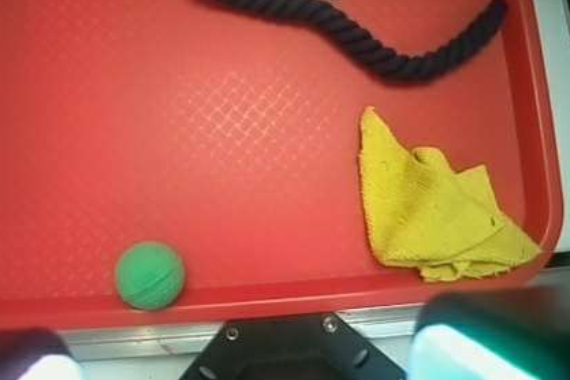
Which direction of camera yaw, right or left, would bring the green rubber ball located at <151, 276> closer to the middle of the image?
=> left
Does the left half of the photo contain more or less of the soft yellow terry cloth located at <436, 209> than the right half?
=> less
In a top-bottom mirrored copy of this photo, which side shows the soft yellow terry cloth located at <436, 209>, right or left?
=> right
